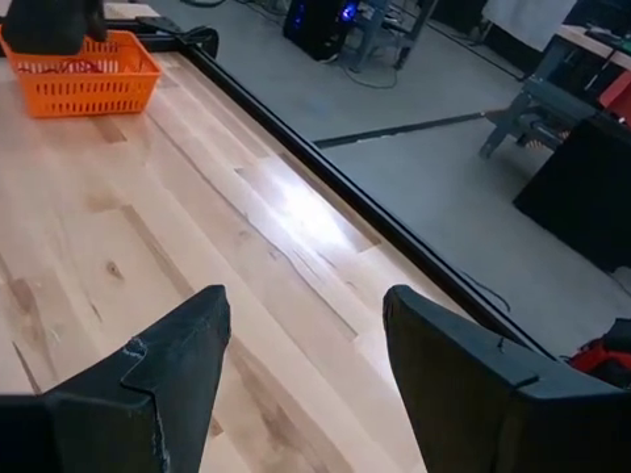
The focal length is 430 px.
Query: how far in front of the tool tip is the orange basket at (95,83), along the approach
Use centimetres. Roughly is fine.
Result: Around 39 centimetres forward.
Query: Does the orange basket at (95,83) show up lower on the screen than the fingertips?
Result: No.
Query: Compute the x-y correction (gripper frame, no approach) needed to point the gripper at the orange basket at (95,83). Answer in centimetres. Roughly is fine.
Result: The gripper should go 20 centimetres left and 5 centimetres up.
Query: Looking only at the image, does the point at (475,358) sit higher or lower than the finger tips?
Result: In the image, the point at (475,358) appears lower than the finger tips.
